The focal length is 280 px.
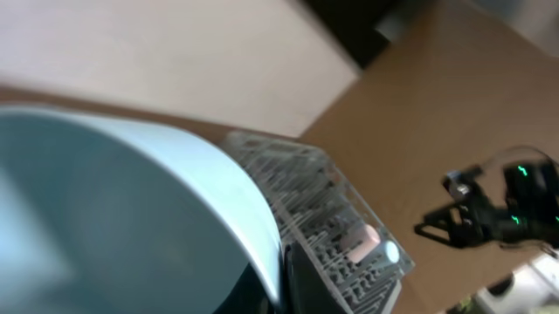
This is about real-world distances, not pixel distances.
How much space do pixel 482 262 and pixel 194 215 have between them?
1051 millimetres

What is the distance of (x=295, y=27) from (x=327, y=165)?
1.509 ft

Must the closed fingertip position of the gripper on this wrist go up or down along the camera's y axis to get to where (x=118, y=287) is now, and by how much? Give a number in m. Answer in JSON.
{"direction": "down", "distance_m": 0.024}

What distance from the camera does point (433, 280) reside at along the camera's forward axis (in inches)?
37.02

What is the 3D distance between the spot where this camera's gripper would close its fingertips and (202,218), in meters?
0.041

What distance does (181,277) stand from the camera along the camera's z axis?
125 mm

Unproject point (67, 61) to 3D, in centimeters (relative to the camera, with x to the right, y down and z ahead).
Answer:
(-33.6, -15.1, 44.1)

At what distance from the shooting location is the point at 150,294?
127mm

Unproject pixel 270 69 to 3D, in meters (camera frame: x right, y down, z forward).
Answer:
(-0.030, -0.234, 0.754)

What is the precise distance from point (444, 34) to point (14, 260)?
3.834 feet

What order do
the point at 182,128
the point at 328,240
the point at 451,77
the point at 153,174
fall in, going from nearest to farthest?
the point at 153,174 → the point at 182,128 → the point at 328,240 → the point at 451,77

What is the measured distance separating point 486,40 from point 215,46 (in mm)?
859

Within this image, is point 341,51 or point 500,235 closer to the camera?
point 500,235

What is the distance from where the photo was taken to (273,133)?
1.055 m

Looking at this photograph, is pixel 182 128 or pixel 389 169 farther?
pixel 389 169

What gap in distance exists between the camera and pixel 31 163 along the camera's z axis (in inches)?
4.10

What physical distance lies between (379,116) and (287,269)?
1.055 meters

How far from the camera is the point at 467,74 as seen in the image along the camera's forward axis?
2.989 ft

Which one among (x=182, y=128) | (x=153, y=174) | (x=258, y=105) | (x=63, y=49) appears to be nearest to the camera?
(x=153, y=174)

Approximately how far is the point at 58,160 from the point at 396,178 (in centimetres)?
103.2

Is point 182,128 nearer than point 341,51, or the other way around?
point 182,128

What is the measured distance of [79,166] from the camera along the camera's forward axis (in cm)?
11.1

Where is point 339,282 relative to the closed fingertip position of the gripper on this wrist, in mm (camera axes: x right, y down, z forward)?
(131, 248, 543)

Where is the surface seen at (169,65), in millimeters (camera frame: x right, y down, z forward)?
(-223, -181, 559)

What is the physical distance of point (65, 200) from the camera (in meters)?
0.116

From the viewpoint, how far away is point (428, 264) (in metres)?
0.949

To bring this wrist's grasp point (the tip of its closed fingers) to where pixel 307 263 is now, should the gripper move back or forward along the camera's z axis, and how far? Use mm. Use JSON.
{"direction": "back", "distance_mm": 19}
